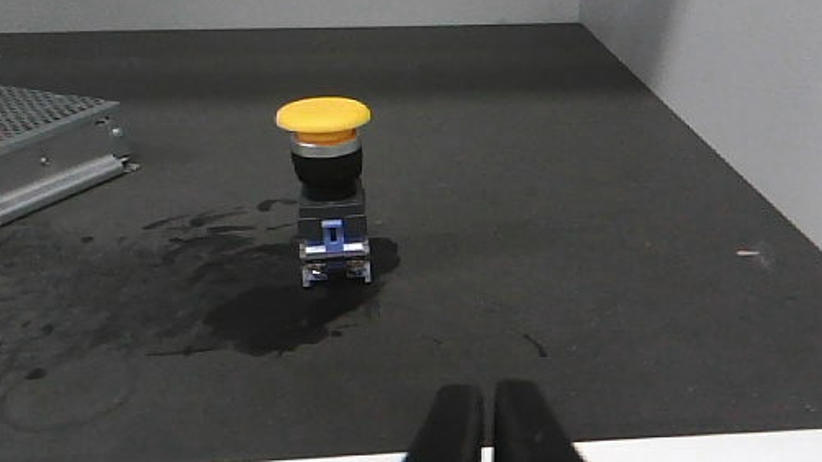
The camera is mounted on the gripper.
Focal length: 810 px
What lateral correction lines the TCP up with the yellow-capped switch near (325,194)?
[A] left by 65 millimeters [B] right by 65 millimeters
A
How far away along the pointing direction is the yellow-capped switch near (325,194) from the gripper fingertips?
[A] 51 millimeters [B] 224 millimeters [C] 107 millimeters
B
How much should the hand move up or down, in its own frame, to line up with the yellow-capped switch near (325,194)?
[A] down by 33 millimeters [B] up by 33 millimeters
A
